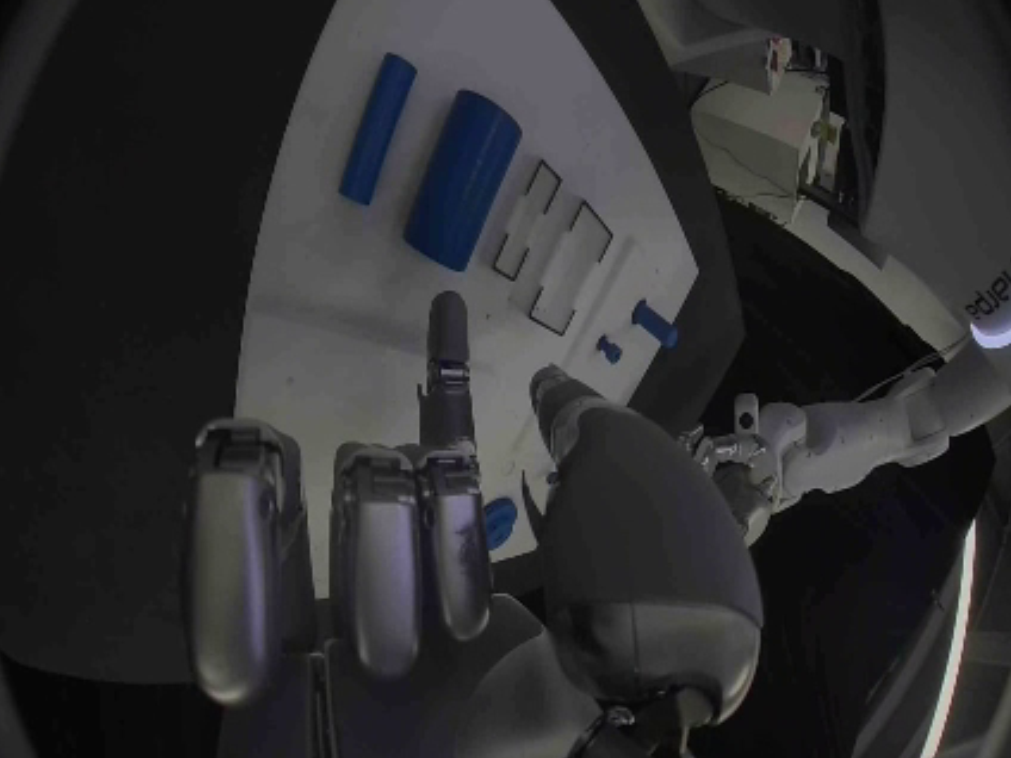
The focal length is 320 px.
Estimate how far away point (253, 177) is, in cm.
9.8
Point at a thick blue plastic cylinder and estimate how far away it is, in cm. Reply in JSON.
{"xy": [478, 141], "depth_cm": 11.2}
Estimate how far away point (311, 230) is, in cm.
12.0
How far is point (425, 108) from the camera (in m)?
0.119
